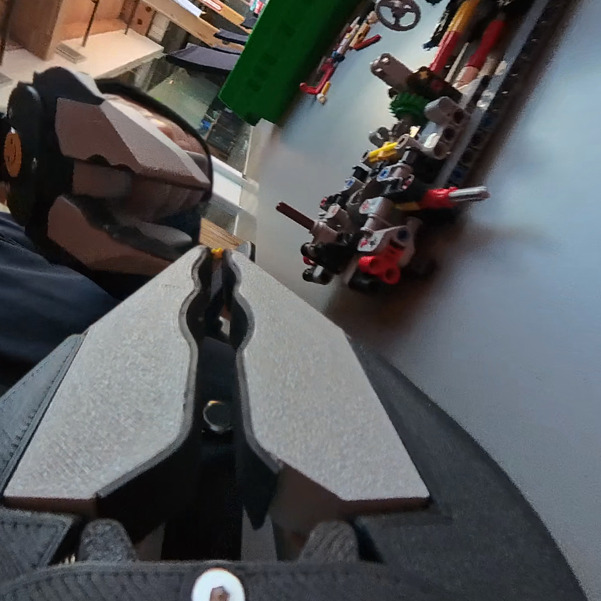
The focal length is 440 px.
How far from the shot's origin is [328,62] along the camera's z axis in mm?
538

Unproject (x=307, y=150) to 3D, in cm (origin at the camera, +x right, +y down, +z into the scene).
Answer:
(-0.1, -15.5, 46.1)

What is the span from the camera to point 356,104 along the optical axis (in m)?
0.389

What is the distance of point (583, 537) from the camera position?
10.5 cm

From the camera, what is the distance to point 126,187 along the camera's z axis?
0.230m

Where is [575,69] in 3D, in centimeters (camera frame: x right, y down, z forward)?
(9.3, -8.3, 17.9)

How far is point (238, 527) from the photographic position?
10.23 inches

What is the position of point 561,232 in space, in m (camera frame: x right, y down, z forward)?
(0.073, -0.020, 0.148)

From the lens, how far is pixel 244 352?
0.298ft

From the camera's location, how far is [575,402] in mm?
120

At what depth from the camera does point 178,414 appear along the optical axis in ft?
0.244

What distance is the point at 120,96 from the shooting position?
239 mm
